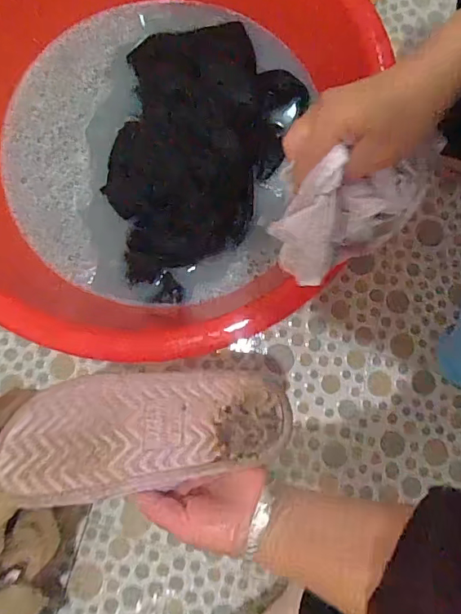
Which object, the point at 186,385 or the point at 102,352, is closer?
the point at 186,385

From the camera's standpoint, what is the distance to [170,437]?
0.410 m

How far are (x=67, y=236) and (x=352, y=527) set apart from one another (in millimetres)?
467

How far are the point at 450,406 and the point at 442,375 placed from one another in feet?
0.129

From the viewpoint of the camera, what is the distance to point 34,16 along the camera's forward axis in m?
0.596

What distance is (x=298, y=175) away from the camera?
0.333 m

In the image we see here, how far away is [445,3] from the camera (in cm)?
65.0

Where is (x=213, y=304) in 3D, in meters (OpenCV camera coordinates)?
(-0.020, -0.009, 0.593)

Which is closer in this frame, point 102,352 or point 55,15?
point 102,352

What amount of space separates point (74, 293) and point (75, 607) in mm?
376

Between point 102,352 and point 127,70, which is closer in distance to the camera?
point 102,352

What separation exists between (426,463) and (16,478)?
481 mm

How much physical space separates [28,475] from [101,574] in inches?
12.50

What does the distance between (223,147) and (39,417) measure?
1.314 feet

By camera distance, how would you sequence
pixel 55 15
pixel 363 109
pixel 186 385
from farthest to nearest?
pixel 55 15, pixel 186 385, pixel 363 109

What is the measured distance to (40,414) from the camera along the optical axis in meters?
0.420

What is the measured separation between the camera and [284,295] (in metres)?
0.492

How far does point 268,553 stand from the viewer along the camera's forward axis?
371 millimetres

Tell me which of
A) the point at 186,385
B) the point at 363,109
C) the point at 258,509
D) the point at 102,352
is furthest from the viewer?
the point at 102,352

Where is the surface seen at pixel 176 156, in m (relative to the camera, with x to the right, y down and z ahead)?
(-0.074, -0.210, 0.622)

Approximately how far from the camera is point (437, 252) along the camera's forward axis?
646mm

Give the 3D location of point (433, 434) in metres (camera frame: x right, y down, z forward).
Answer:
(0.263, 0.156, 0.638)

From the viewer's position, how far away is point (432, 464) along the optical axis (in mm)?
636
